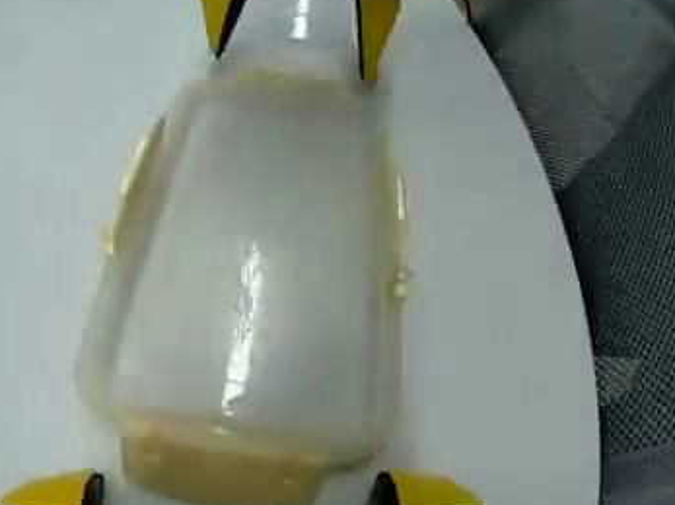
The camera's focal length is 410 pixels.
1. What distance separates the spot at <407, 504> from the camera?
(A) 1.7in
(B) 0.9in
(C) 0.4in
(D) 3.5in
D
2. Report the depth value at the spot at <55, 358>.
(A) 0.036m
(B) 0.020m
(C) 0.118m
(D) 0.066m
C
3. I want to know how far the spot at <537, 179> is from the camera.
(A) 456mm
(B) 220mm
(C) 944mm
B
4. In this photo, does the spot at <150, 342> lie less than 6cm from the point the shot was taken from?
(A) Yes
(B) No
B
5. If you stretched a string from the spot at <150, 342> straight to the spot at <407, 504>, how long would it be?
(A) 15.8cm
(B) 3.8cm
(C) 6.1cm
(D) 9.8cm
D
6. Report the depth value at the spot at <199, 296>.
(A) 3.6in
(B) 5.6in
B
